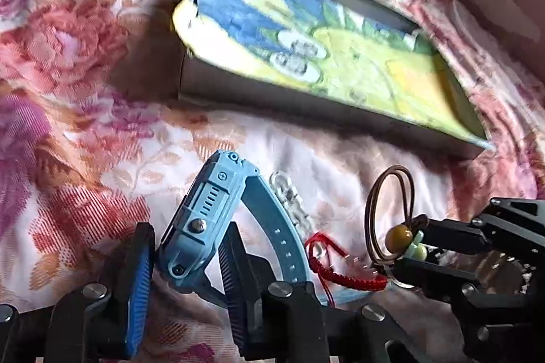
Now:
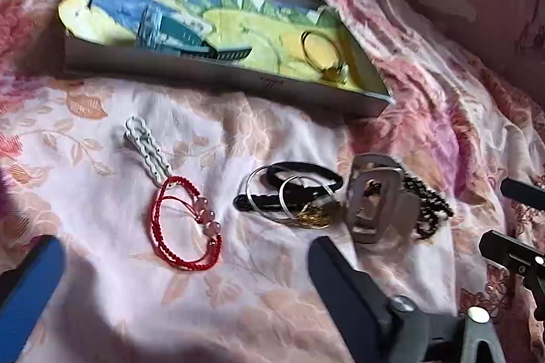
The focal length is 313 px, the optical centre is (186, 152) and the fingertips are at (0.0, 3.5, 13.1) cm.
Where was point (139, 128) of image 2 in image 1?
[284, 186]
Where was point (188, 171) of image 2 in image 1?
[336, 240]
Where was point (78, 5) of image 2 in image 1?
[189, 14]
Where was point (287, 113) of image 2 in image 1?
[409, 161]
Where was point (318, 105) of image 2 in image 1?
[431, 149]
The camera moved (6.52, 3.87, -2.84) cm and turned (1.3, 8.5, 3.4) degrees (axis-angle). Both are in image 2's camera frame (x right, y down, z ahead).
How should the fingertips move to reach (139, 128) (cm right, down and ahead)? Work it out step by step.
Match in image 1: (284, 186)
Lens distortion: small
Without the rotation = (284, 186) rotated by (-1.3, -8.5, -3.4) degrees = (237, 188)
Disparity in x = 237 − 139 = 98 px
Pixels from centre = 237 − 186 = 51 px
Depth = (focal length × move right − pixels from centre × move ahead) ÷ disparity = (313 × 6.52 − 51 × (-2.84)) ÷ 98 = (2040.76 − (-144.84)) ÷ 98 = 2185.6 ÷ 98 = 22.3 cm
Right of the camera = (x − centre x) × depth ÷ focal length = (139 − 186) × 22.3 ÷ 313 = -3.3 cm
Down from the camera = (y − centre y) × depth ÷ focal length = (128 − 152) × 22.3 ÷ 313 = -1.7 cm
Offset = (right, down, depth) − fingertips = (-3.3, -1.7, 22.3) − (0.0, 3.5, 13.1) = (-3.3, -5.2, 9.2) cm
Between the fingers? no
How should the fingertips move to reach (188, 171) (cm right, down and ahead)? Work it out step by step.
Match in image 1: (336, 240)
Lens distortion: too large to triangulate
Depth by eye ≈ 20.6 cm
Right of the camera = (x − centre x) × depth ÷ focal length = (188 − 186) × 20.6 ÷ 313 = 0.1 cm
Down from the camera = (y − centre y) × depth ÷ focal length = (171 − 152) × 20.6 ÷ 313 = 1.3 cm
Offset = (right, down, depth) − fingertips = (0.1, 1.3, 20.6) − (0.0, 3.5, 13.1) = (0.1, -2.2, 7.5) cm
Between the fingers? no
